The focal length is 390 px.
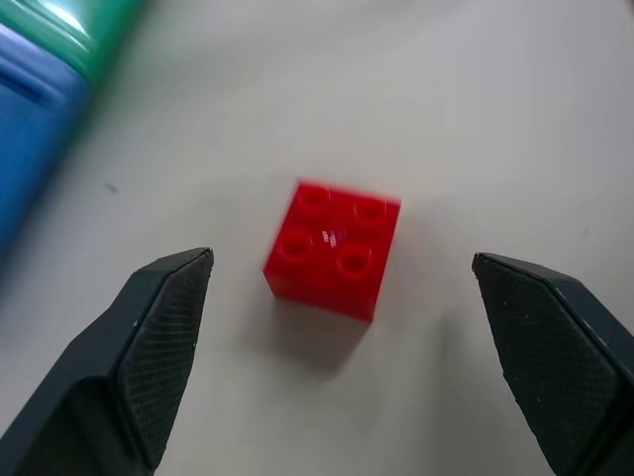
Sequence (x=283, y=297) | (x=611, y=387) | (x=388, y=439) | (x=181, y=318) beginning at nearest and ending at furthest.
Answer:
(x=611, y=387), (x=181, y=318), (x=388, y=439), (x=283, y=297)

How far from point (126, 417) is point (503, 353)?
76 millimetres

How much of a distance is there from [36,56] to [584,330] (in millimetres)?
178

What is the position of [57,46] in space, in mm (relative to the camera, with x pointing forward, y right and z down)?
(141, -94, -71)

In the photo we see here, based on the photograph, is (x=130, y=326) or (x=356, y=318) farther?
(x=356, y=318)

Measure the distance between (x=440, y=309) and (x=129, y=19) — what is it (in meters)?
0.180

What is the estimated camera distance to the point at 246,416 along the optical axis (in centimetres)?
10.7

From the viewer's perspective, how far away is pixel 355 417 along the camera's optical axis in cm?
10.6

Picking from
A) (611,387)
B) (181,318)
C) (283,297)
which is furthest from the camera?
(283,297)

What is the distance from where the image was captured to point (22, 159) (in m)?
0.126

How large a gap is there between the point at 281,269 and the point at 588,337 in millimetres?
71

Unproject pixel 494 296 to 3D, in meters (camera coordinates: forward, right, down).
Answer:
(0.091, 0.042, 0.013)

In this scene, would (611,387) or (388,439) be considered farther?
(388,439)

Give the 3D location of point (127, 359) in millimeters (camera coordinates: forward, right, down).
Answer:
(58, -28, 18)

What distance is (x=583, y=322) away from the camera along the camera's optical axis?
0.064 meters

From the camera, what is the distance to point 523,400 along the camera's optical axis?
0.078m

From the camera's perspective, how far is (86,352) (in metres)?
0.058

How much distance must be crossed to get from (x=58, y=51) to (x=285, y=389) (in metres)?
0.143

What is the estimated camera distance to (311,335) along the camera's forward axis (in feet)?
0.391

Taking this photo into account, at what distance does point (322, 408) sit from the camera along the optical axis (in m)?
0.108

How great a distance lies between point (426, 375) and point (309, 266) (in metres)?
0.045

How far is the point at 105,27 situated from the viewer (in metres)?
0.159

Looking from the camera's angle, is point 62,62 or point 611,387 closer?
point 611,387
